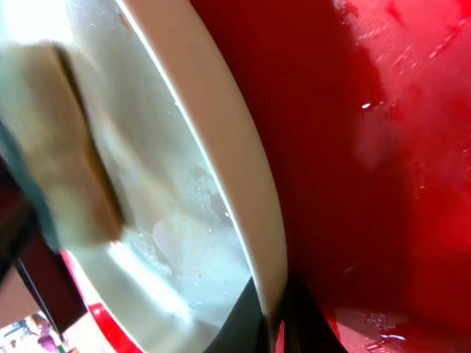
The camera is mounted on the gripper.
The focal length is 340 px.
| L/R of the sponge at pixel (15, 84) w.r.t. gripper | left |
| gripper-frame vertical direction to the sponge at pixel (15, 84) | up |
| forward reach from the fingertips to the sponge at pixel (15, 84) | 40 mm |
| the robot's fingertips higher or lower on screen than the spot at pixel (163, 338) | higher |
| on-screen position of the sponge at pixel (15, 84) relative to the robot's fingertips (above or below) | above |
